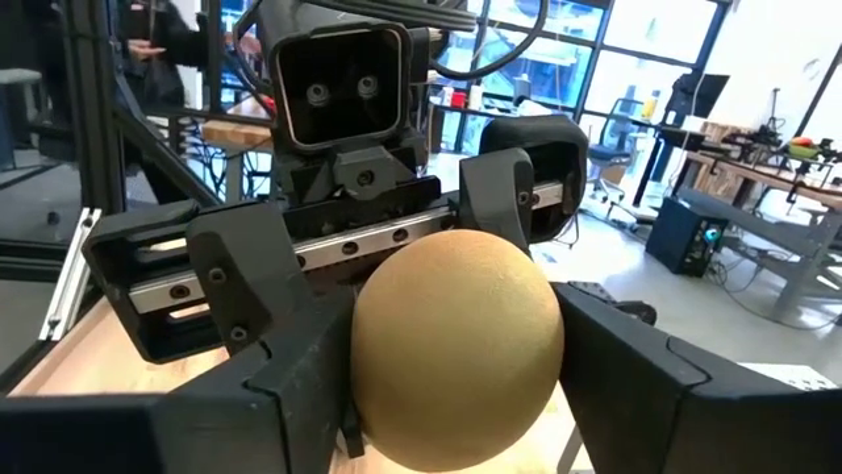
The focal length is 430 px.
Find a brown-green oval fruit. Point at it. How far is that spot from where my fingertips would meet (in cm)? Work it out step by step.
Where the fingertips would meet: at (460, 307), depth ~ 10.9 cm
Brown-green oval fruit: at (457, 337), depth ~ 8.3 cm
Forward = object depth - fingertip depth = 8.3 - 10.9 = -2.6 cm
Right of the fingertips ~ -0.3 cm
Down from the fingertips ~ 0.2 cm
Distance = sqrt(forward**2 + right**2 + down**2) = sqrt((-2.6)**2 + (-0.3)**2 + 0.2**2) = 2.6 cm
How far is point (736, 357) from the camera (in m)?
2.23
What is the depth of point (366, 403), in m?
0.09
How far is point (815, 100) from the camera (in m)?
3.30
